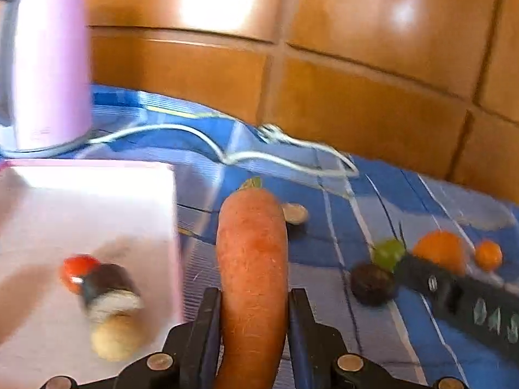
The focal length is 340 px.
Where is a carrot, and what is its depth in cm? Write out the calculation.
Position in the image: (250, 237)
Edge pixels: (221, 307), (287, 311)
Apparent span = sqrt((287 - 221)^2 + (311 - 307)^2) = 66 px
True span: about 2.2 cm
Distance = focal length * true span / apparent span = 340 * 2.2 / 66 = 11.3 cm
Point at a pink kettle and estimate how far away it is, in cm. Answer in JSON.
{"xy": [35, 99], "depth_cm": 32.2}
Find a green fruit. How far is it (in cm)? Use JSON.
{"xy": [387, 251], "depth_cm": 29.6}
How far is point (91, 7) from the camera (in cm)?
46.3
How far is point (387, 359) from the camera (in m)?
0.202
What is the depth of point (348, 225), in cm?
36.6
